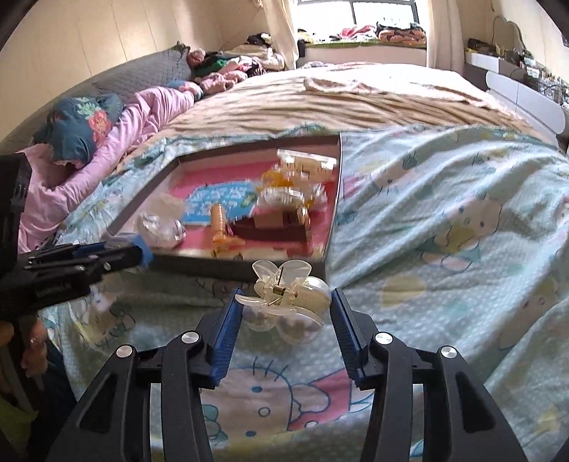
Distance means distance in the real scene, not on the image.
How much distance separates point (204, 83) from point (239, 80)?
0.850 ft

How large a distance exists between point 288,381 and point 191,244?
0.595 feet

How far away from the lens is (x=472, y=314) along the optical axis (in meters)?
0.115

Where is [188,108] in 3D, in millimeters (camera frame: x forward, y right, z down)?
(1120, -559, -717)

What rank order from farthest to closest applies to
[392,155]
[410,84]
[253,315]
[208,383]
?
[410,84]
[392,155]
[253,315]
[208,383]

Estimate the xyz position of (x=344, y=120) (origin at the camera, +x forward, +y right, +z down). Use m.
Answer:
(0.436, 0.127, -0.237)

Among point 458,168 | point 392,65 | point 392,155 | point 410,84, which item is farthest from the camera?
point 392,65

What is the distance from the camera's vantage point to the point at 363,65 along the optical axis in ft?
3.784

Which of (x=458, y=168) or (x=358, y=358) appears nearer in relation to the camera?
(x=358, y=358)

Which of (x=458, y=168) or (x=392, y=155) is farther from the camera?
(x=392, y=155)

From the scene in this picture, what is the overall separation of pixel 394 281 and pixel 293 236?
3.54 inches

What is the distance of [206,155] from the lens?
0.374m

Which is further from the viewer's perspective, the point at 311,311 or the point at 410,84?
the point at 410,84

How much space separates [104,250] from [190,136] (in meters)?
0.570

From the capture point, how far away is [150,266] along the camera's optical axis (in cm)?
22.5

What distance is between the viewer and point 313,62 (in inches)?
81.85

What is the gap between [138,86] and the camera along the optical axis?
1.224 m

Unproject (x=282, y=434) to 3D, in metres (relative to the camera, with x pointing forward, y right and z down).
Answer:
(0.094, -0.002, 0.118)

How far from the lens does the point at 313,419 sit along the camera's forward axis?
3.96 inches

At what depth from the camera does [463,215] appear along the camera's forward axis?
6.59 inches

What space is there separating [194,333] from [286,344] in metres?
0.089

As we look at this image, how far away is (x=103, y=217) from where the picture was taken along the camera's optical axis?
1.239 ft

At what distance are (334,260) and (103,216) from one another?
1.583ft
